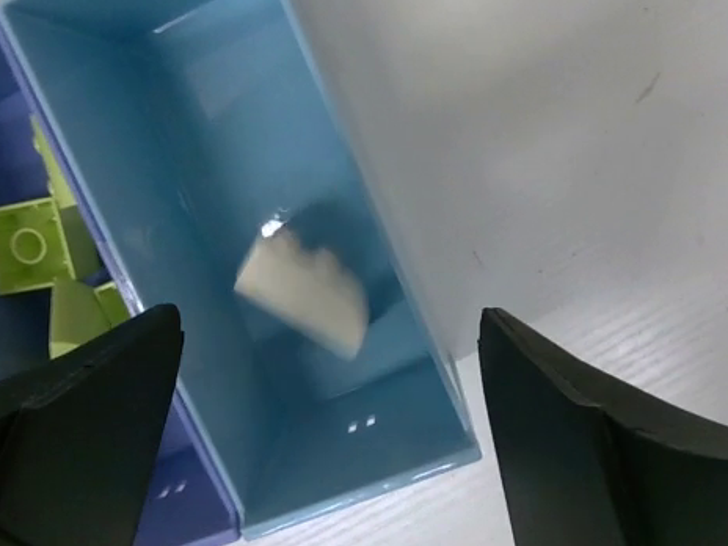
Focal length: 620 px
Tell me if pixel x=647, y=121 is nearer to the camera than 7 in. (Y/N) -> N.
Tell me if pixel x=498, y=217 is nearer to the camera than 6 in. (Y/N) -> N.
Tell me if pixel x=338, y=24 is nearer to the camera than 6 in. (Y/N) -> N.
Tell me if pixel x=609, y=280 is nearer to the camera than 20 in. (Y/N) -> Y.
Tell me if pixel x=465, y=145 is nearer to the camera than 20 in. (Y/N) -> Y.
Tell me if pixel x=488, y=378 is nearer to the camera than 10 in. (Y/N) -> Y.
